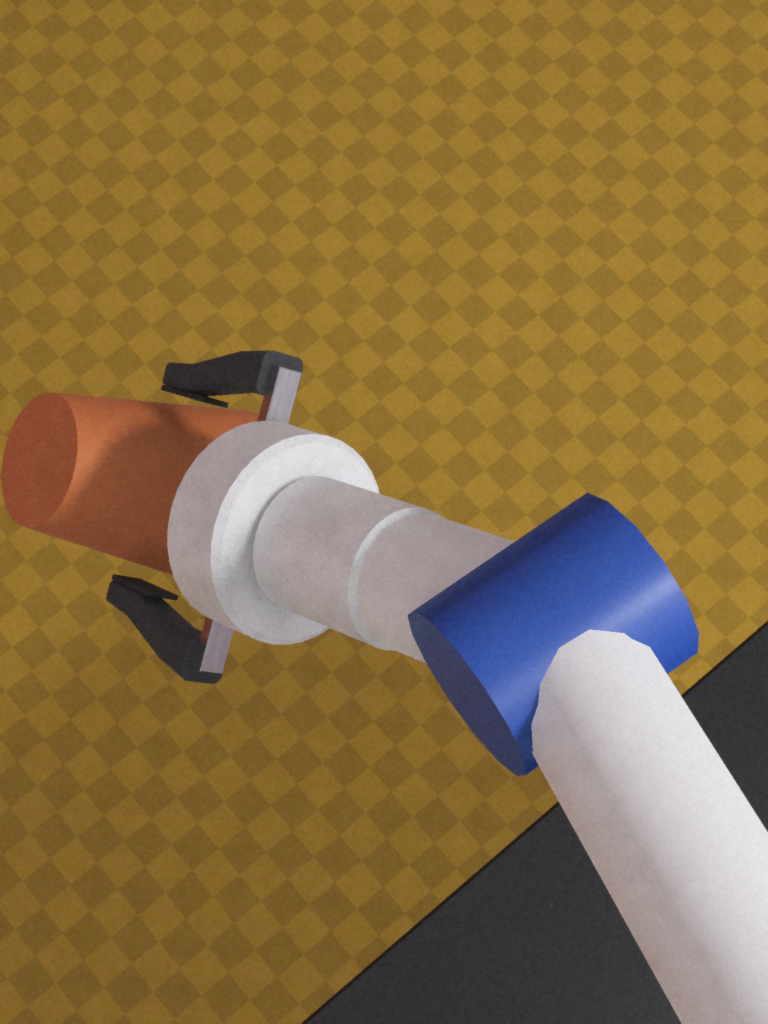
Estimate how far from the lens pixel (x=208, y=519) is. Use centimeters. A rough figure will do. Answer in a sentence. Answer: The camera is 66 centimetres from pixel (x=208, y=519).
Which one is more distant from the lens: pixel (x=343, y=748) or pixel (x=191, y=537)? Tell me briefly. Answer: Farther: pixel (x=343, y=748)
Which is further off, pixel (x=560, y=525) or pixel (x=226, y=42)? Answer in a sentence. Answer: Pixel (x=226, y=42) is more distant.
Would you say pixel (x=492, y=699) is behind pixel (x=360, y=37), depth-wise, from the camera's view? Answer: No
